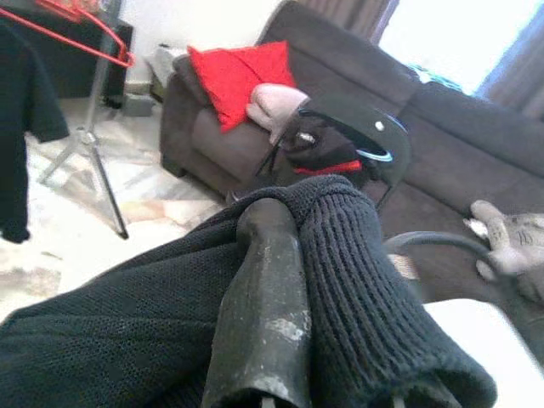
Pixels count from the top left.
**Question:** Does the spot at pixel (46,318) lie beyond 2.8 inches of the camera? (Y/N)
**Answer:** Y

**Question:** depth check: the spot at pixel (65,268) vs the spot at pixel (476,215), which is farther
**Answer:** spot at pixel (476,215)

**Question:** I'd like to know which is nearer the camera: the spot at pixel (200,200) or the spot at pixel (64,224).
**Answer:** spot at pixel (64,224)

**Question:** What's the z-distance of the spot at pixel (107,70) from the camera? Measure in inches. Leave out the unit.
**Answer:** 39.5

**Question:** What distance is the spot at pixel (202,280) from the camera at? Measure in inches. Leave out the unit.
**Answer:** 3.8

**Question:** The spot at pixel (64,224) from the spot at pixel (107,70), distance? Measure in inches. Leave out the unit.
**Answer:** 20.8

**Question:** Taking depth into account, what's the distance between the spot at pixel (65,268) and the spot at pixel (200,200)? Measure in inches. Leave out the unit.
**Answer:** 25.4

